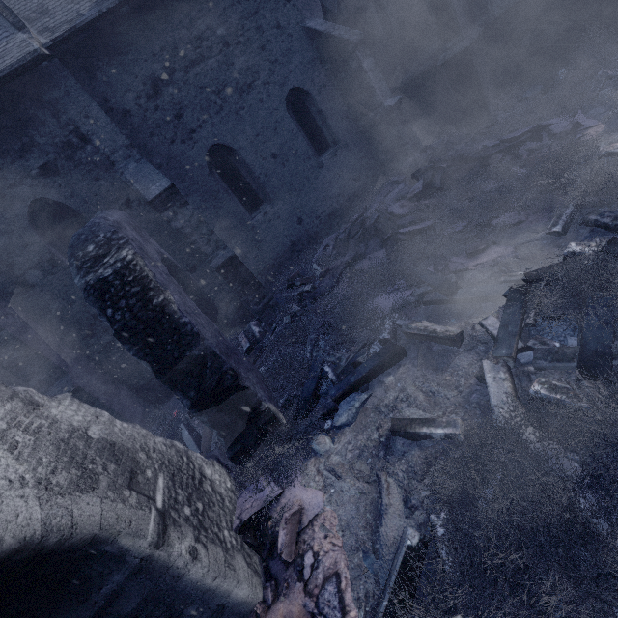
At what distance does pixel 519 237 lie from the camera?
15.8 feet

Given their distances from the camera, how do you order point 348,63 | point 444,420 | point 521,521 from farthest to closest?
point 348,63 → point 444,420 → point 521,521

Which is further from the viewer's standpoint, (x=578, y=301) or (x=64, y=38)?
(x=64, y=38)

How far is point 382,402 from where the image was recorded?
4.07m

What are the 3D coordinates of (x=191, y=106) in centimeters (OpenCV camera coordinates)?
(-297, -511, 781)

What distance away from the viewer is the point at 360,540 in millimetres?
3027

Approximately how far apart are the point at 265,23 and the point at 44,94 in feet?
18.3

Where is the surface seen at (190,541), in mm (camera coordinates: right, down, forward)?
(-1068, 2096, 2789)

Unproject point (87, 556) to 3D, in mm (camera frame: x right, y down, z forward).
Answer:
(-1618, 1808, 2256)

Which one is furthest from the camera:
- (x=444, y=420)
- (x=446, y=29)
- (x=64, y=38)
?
(x=446, y=29)

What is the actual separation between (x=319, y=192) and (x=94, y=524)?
9311mm

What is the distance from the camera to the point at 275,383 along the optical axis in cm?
529

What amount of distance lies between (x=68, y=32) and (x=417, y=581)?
10.3 metres

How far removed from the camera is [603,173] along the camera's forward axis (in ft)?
13.6

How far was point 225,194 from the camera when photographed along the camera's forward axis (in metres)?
8.55

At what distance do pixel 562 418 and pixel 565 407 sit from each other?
0.10 meters

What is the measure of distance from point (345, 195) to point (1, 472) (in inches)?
391

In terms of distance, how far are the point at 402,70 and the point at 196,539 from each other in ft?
42.5

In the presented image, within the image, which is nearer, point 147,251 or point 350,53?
point 147,251

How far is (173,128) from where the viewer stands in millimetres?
7738

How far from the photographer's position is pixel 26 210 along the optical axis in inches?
259

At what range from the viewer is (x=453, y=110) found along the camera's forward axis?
9.34m

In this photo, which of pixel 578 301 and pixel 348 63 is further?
pixel 348 63
